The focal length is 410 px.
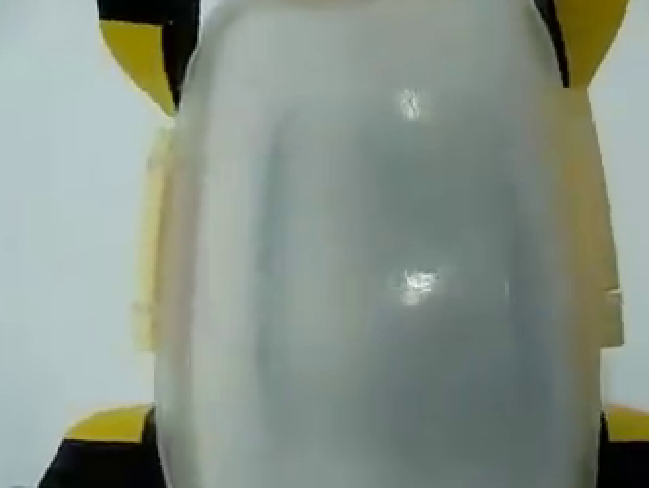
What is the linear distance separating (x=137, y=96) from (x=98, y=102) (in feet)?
0.134

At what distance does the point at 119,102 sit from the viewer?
0.234 meters

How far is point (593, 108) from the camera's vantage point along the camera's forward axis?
0.492 feet

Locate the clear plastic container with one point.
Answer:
(379, 252)

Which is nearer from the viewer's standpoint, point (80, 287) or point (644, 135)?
point (644, 135)

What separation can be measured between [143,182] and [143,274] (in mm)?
50

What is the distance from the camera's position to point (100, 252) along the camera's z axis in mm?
213

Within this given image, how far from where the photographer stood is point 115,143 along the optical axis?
0.226 m

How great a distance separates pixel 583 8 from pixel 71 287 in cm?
27.2

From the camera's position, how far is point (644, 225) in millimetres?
134

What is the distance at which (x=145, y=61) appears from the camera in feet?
0.347

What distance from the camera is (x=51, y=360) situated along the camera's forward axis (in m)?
0.214

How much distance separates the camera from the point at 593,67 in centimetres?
8.3

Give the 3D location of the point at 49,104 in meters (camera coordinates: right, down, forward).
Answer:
(-0.228, -0.104, 0.266)

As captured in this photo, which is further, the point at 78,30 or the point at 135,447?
the point at 78,30

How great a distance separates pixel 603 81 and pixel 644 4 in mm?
72

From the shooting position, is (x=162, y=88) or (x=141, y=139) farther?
(x=141, y=139)

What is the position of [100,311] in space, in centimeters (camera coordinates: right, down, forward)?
(-12.7, 3.8, 20.5)
